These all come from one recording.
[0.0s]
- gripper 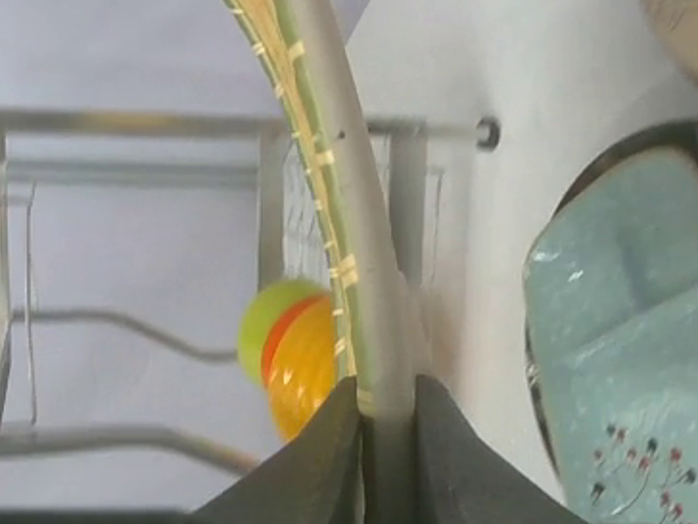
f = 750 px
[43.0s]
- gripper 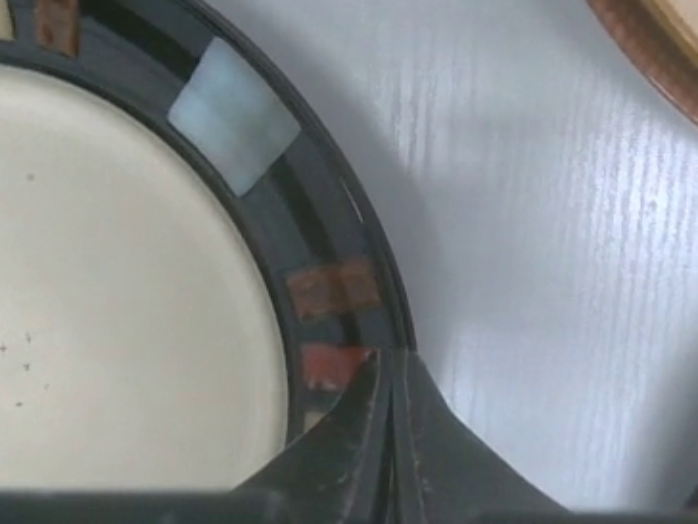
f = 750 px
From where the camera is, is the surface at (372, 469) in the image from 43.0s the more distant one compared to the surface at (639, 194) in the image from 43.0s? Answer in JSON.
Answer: {"answer": false}
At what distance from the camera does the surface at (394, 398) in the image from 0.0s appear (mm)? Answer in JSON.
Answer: {"answer_mm": 112}
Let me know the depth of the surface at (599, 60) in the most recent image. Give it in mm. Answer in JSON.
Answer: {"answer_mm": 176}
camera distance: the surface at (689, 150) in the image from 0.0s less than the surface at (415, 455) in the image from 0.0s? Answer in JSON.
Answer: {"answer": false}
